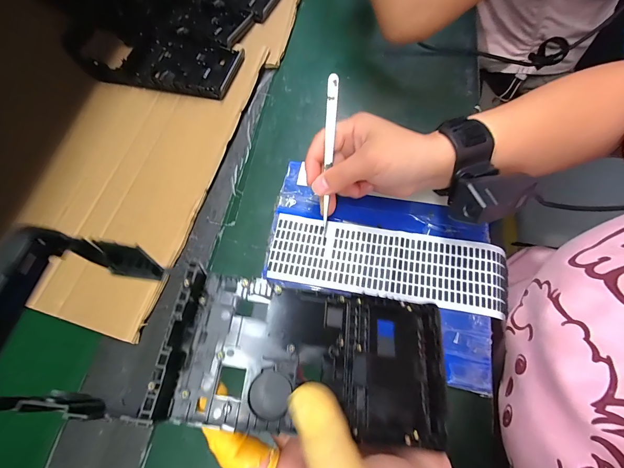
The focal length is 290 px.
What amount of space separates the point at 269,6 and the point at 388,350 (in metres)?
0.47

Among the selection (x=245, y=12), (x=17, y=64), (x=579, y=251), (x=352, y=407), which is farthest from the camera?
(x=17, y=64)

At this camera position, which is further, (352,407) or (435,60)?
(435,60)

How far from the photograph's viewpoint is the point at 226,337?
15.9 cm

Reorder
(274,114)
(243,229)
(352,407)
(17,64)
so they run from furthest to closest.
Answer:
1. (17,64)
2. (274,114)
3. (243,229)
4. (352,407)

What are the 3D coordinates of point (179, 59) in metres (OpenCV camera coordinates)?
(-0.174, -0.228, 0.384)

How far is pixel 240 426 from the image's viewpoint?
142 mm

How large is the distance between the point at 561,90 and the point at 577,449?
0.905ft

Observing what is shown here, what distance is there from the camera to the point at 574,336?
7.09 inches

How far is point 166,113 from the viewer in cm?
36.9

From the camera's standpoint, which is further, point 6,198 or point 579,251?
point 6,198

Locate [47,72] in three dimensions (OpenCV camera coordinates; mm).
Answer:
(-433, -264, 480)

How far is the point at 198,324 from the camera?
0.526 ft

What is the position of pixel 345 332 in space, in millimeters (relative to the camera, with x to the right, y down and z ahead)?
(19, 56, 166)

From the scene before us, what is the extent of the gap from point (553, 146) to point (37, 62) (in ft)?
2.32

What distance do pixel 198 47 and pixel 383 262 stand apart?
14.48 inches

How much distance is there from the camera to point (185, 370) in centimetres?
14.9

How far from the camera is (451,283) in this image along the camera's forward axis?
0.26m

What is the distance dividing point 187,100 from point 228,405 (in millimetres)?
355

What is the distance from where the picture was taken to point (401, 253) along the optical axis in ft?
0.89

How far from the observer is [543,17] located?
0.42 metres

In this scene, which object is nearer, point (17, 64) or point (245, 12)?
point (245, 12)

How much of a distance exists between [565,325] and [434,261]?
100 millimetres
